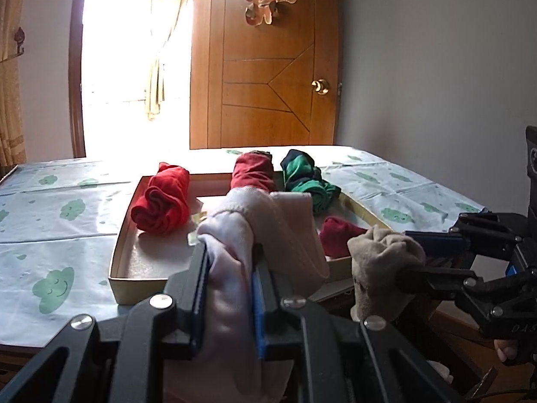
A robot must reject the incorrect claim about distance to the camera. Which does it reject: the green roll at (307, 181) is nearer or the open doorway is nearer? the open doorway is nearer
Suppose the gripper picks items starting from the bottom of the frame and working up. Which of the open doorway or the dark red roll at (253, 173) does it pick second? the open doorway
Counting the open doorway and the dark red roll at (253, 173), how many lie further right in the image than the dark red roll at (253, 173): one or none? none
In a depth image where larger numbers mean farther from the camera, which would have the larger value, the dark red roll at (253, 173) or the open doorway? the open doorway
If a scanner read this picture from top to bottom, which of the open doorway or the green roll at (307, 181) would get scanned first? the open doorway
